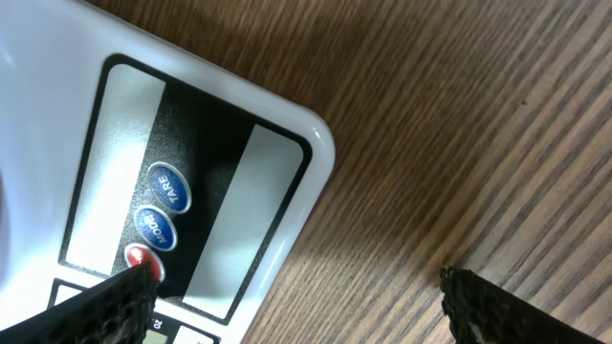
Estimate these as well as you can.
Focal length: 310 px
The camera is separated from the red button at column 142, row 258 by 9.3cm.
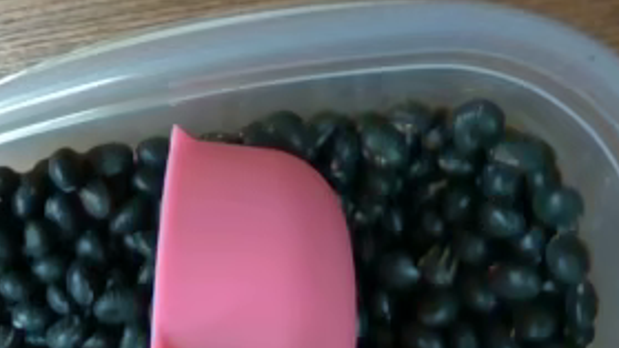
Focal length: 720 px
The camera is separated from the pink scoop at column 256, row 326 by 12.0cm.
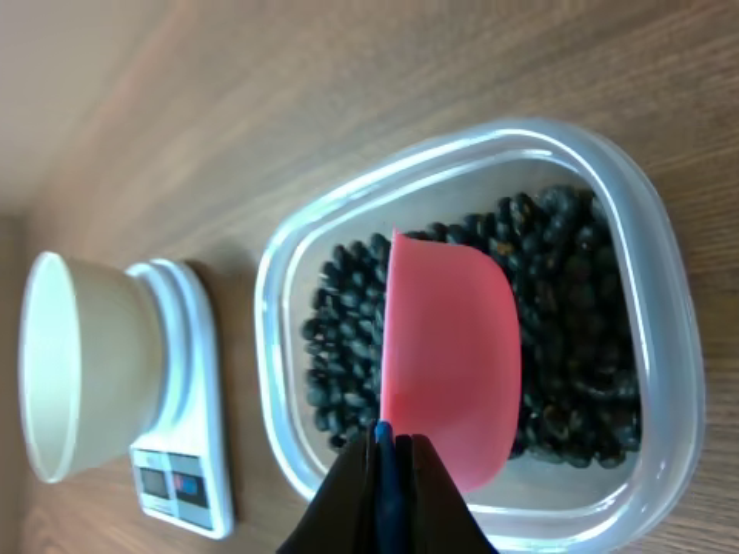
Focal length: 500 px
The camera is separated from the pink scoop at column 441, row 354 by 12.1cm.
